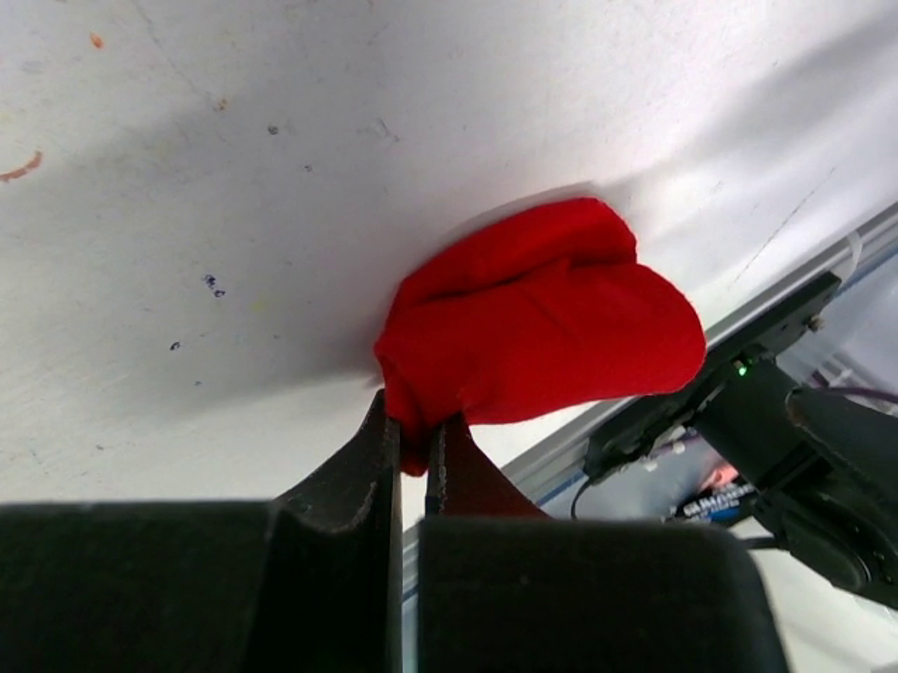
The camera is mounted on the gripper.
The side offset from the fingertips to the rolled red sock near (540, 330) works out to 2.8 cm right.
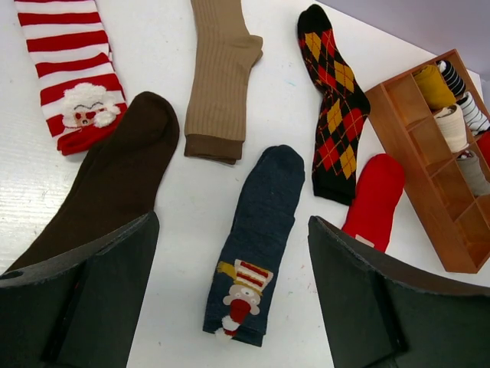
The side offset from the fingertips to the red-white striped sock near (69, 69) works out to 18.3 cm left.
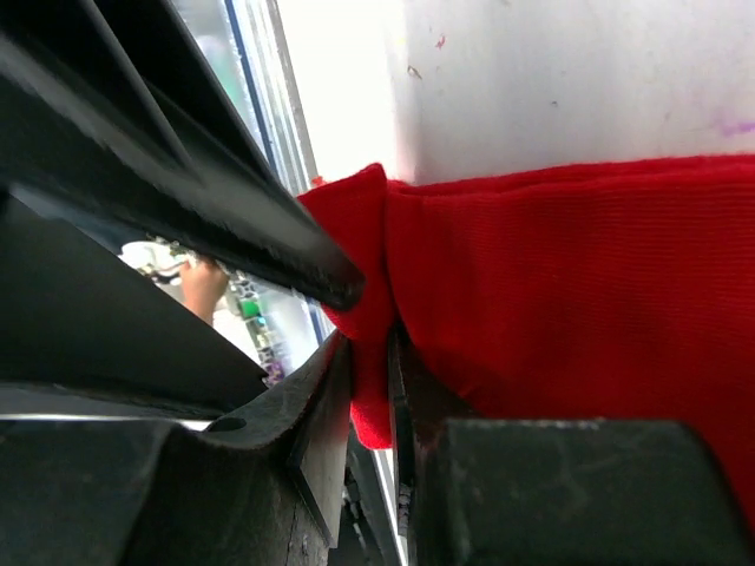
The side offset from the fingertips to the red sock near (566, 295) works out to 3.6 cm right.
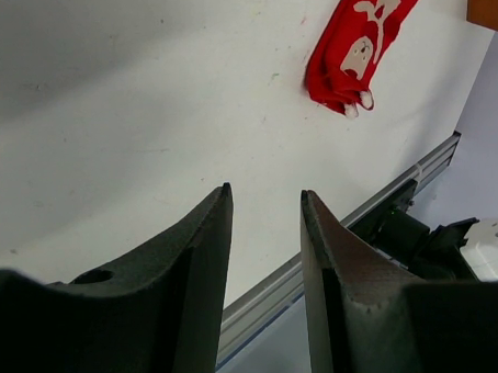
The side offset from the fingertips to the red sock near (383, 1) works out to 7.7 cm right.
